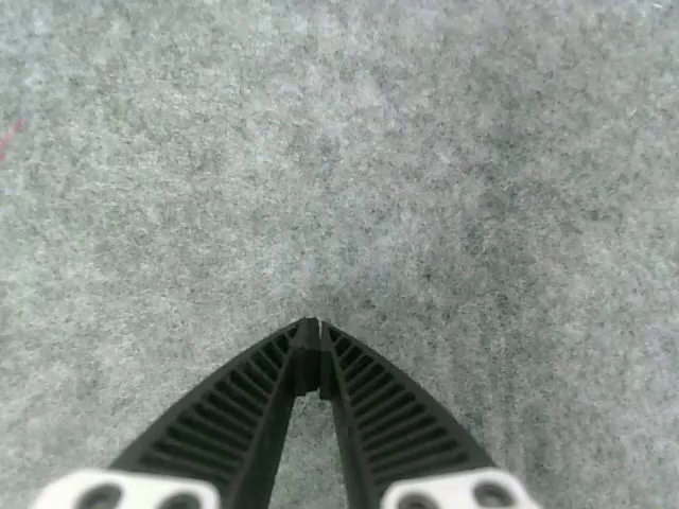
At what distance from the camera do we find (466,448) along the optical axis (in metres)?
0.083

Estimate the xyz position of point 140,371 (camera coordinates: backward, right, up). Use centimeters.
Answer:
(-13.8, -6.0, -3.4)

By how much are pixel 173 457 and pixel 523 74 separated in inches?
5.81

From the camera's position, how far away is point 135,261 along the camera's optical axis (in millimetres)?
142

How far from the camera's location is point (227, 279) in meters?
0.143

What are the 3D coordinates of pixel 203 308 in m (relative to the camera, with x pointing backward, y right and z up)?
(-0.141, -0.043, -0.016)

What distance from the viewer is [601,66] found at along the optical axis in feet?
0.518

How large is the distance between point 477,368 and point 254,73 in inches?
4.50

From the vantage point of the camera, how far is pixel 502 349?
0.470 feet

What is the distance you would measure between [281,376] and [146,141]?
89 mm

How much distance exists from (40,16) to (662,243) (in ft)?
0.687

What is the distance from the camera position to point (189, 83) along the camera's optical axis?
151mm

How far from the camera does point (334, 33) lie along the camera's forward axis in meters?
0.155

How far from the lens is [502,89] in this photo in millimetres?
155

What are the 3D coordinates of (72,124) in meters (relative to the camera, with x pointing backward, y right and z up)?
(-0.147, -0.085, 0.040)

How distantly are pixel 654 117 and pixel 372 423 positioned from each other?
0.138 m

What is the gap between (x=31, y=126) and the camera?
14.6 centimetres

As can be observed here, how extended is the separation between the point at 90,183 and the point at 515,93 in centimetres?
13.5
